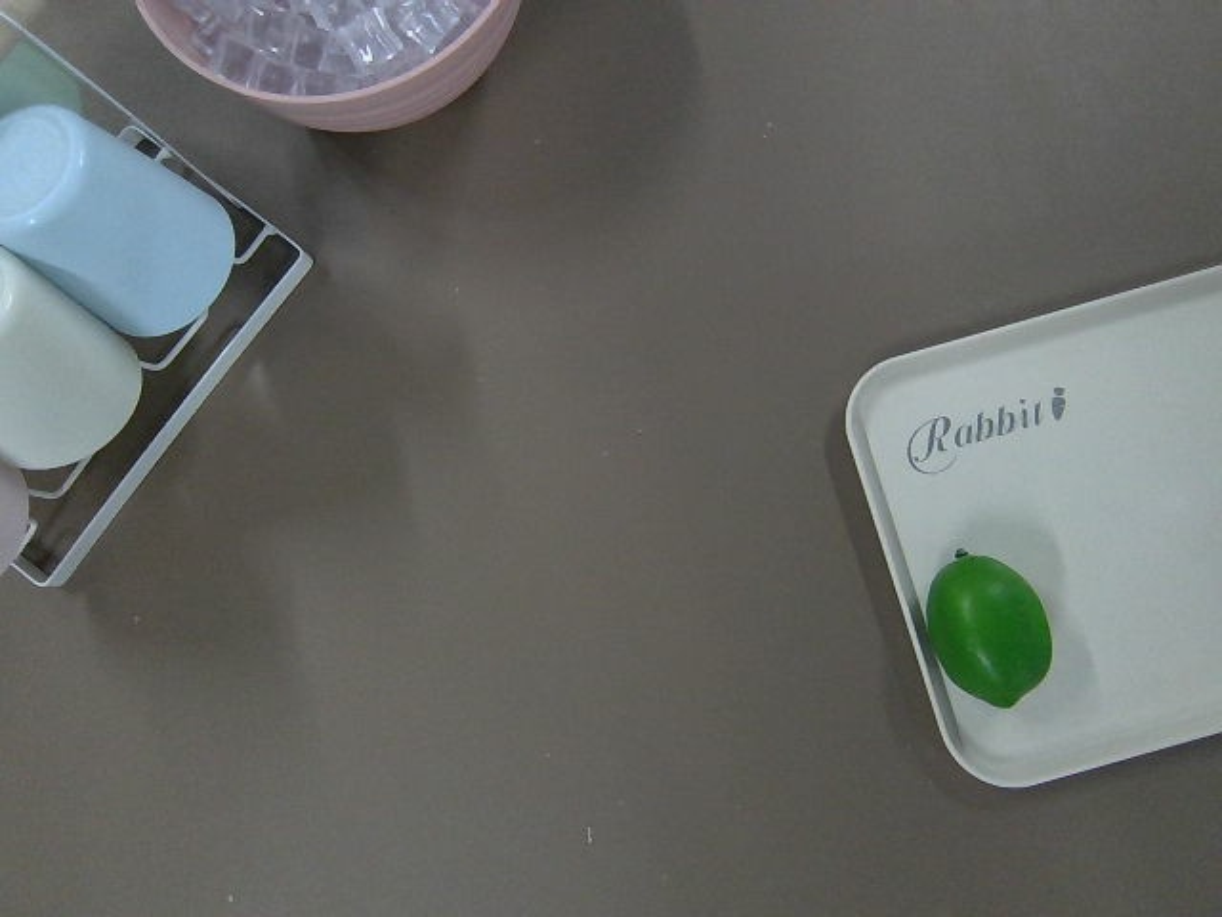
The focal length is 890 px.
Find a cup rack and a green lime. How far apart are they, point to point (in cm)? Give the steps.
Cup rack: pixel (79, 497), depth: about 48.3 cm
Green lime: pixel (986, 619), depth: about 40.7 cm
Gap in the image plane: about 46.5 cm
Depth gap = 48.3 - 40.7 = 7.6 cm
Distance = sqrt(gap in the image plane^2 + depth gap^2) = sqrt(46.5^2 + 7.6^2) = 47.1 cm
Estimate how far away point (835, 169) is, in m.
0.483
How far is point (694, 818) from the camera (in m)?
0.447
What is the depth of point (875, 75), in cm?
48.8
